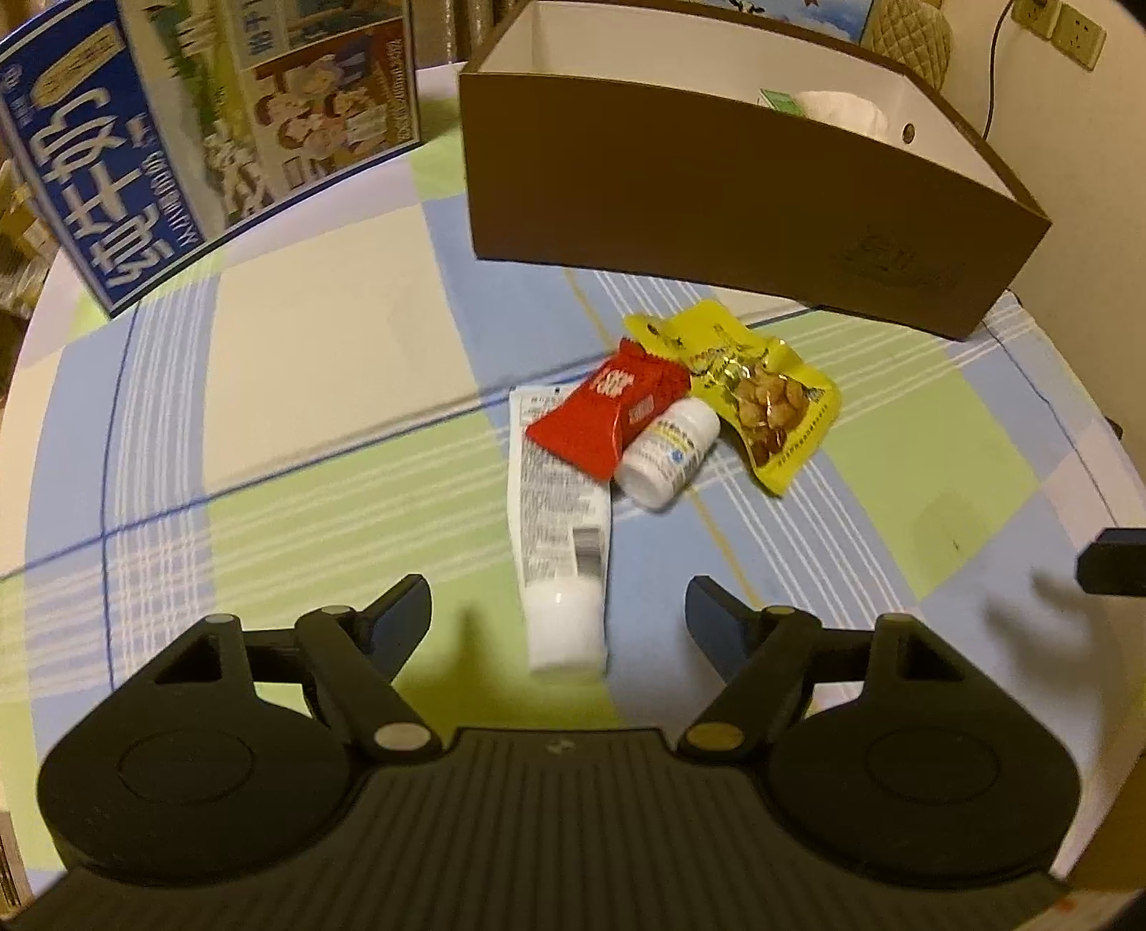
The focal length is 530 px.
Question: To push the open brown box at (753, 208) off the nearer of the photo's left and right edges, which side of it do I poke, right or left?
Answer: left

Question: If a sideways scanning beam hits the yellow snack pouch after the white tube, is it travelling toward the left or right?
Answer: right

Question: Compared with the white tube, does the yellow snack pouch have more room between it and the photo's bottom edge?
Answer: yes

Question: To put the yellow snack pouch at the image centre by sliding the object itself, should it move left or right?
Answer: left

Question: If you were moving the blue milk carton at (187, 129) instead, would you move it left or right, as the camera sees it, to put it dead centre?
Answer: right

